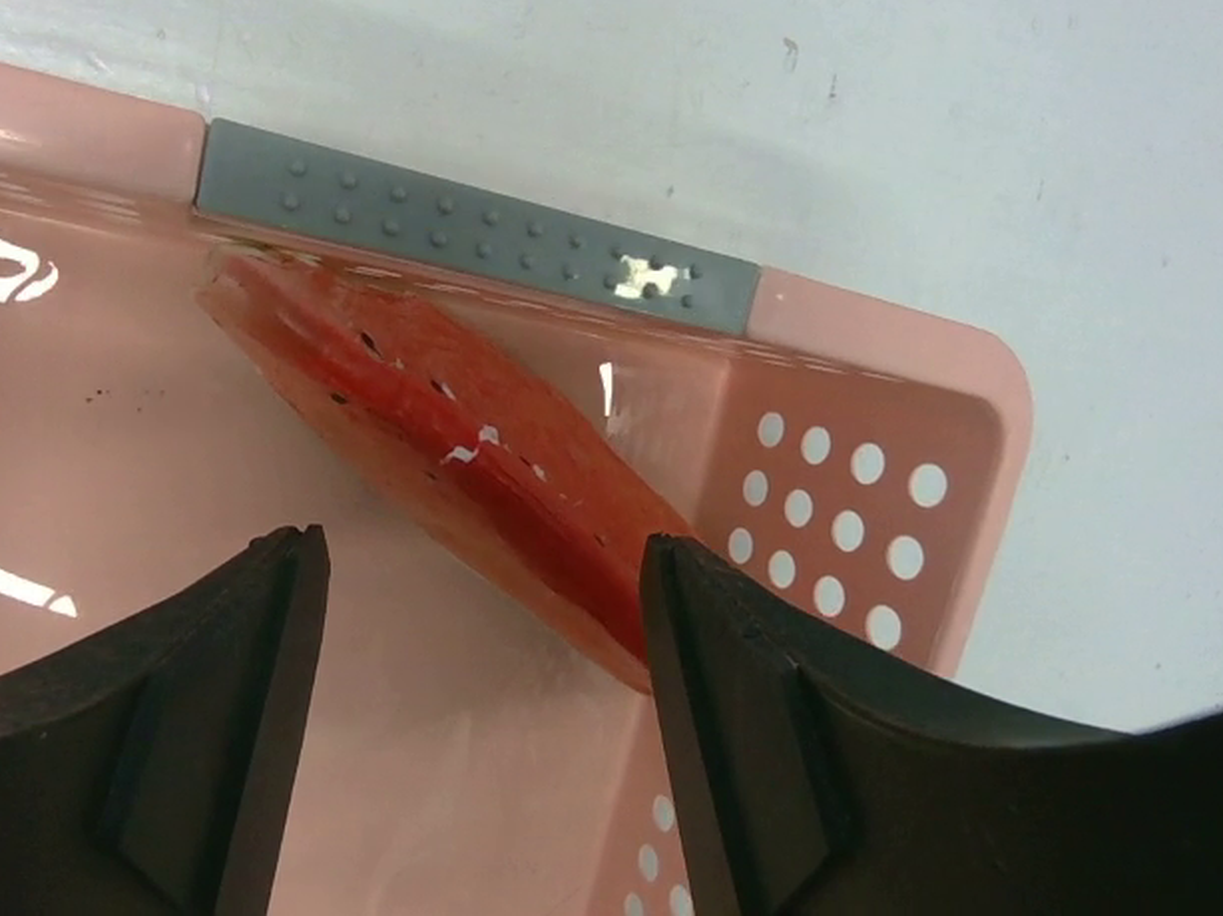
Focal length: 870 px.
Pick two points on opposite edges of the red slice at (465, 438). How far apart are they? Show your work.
Real size ≈ 3.5 cm
Endpoints: (409, 509), (521, 369)
Size in the image = sqrt((521 - 409)^2 + (509 - 369)^2) = 179 px
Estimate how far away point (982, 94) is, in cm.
23.4
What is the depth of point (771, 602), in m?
0.106
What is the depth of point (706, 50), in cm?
20.6
